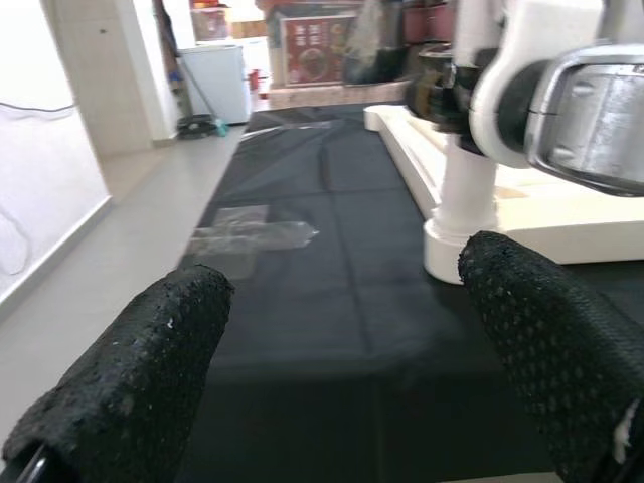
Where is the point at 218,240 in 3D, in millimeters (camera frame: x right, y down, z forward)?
(-96, 1, 371)

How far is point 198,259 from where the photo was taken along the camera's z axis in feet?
1.123

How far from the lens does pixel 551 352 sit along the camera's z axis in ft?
0.223

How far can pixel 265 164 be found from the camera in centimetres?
56.4

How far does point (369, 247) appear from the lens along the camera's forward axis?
13.54 inches

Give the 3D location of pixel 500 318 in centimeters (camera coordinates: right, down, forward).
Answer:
(3.6, 1.6, 8.3)

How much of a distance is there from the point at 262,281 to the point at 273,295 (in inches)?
0.84

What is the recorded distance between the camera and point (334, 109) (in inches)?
34.24

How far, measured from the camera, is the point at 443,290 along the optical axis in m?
0.283

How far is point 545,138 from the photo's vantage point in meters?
0.169

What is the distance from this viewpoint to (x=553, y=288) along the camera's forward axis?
0.237 ft

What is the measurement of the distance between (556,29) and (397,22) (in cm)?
75.7

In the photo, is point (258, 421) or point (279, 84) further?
point (279, 84)

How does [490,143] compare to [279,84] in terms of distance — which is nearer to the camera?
[490,143]

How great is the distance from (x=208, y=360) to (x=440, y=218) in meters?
0.221

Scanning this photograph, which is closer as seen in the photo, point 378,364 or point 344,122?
point 378,364

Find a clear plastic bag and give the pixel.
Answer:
[248,232]

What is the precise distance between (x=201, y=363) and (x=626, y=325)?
7.4 centimetres
